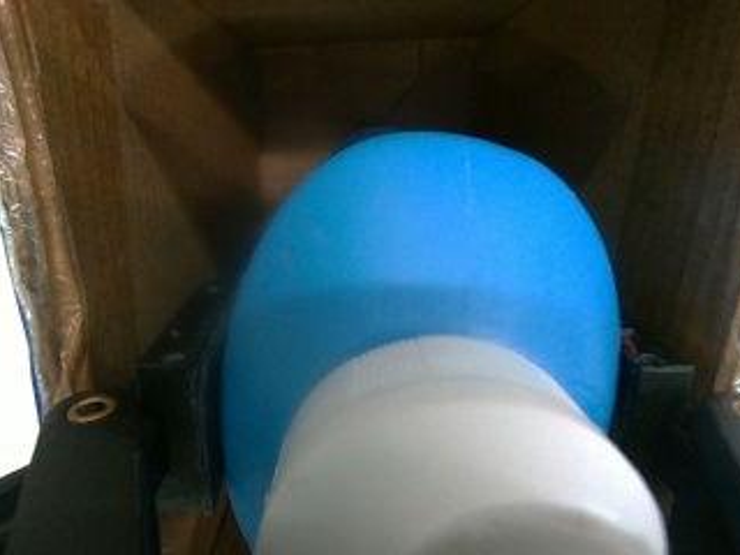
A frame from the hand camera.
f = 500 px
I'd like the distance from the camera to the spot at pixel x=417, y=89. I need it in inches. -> About 8.4 in.
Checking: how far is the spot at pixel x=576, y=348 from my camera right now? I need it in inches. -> About 2.9 in.
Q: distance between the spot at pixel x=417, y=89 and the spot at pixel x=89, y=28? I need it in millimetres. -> About 158 mm.
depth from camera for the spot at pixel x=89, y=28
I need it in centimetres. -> About 7.4 cm.
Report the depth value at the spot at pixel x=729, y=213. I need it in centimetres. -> About 7.1 cm.
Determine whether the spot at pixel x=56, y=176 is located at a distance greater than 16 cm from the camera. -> No.
